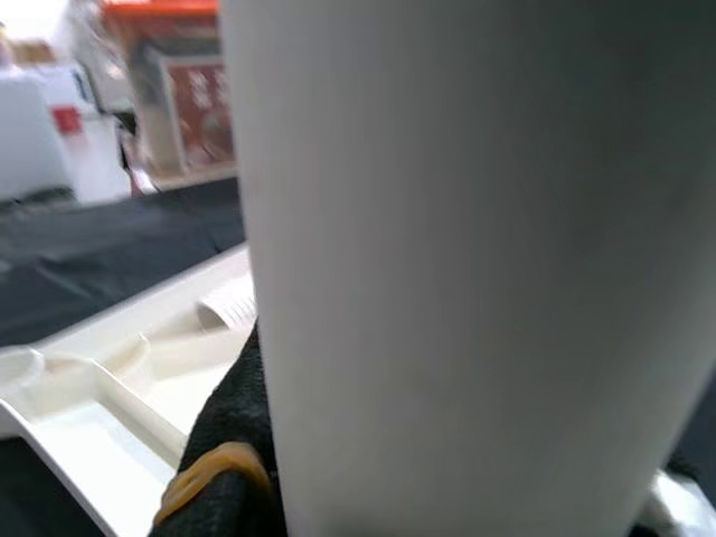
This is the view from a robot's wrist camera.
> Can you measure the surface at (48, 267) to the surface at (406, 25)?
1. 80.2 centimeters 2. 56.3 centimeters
2.
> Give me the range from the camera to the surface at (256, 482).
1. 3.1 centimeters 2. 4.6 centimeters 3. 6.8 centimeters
3.
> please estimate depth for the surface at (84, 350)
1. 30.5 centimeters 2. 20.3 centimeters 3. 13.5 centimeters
1.
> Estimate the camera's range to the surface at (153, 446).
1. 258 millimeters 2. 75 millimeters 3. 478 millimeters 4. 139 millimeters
1.
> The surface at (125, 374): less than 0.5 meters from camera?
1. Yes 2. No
1.
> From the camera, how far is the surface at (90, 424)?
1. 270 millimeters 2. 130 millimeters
1.
